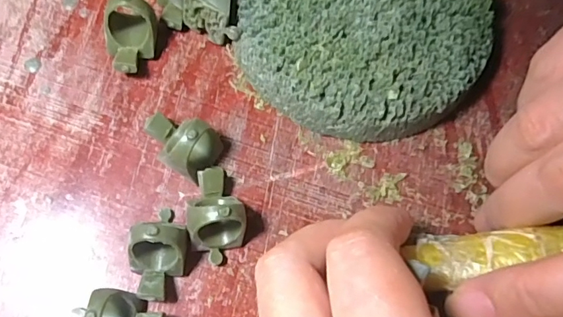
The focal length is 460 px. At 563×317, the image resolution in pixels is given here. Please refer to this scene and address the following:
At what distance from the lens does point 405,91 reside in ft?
0.603

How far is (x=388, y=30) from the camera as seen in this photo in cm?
18.7

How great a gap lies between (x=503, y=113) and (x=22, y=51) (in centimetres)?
20.8

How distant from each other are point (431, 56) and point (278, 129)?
64mm

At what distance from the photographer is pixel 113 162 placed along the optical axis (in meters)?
0.180

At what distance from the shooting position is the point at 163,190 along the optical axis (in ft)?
0.583

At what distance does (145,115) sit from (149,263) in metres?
0.063

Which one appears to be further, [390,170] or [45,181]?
[390,170]

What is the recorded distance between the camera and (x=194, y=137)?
0.527 ft

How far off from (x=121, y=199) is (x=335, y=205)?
0.085 metres

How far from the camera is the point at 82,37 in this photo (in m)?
0.196

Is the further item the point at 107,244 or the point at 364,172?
the point at 364,172

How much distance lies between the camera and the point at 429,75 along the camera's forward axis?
0.186 metres

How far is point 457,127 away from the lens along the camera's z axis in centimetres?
20.6

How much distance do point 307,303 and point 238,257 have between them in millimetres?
52

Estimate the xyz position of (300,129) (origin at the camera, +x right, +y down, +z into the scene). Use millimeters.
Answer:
(7, -12, 194)

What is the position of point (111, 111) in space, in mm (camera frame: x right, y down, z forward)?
(-72, -20, 186)

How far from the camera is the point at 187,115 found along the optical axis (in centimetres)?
19.1

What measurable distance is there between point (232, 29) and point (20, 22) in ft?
0.312

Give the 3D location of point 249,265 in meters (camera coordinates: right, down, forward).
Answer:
(-0.012, 0.041, 0.172)
